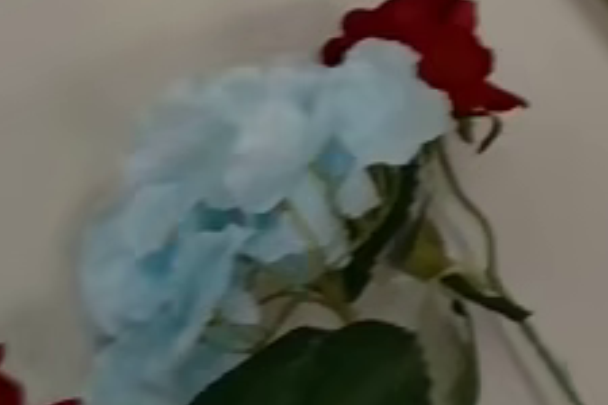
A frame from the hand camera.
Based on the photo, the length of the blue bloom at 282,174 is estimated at 152 mm.
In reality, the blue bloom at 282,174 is 80 mm wide.
